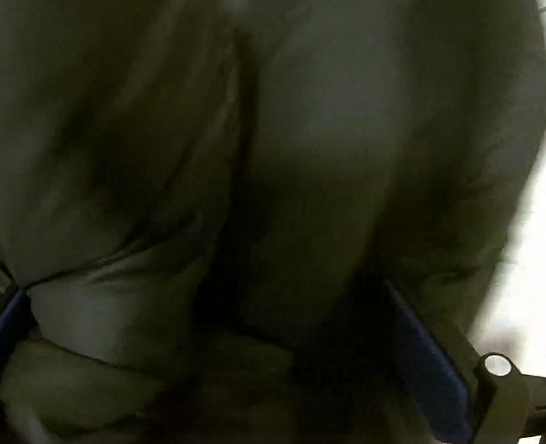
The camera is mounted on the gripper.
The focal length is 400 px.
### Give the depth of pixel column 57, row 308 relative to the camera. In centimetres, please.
8.0 cm

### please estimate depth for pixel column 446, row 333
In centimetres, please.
8.6 cm

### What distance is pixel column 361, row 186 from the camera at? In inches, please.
4.0 in

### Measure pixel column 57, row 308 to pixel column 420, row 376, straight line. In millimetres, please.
86 mm

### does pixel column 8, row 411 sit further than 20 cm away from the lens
no

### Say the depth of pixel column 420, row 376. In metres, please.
0.086 m

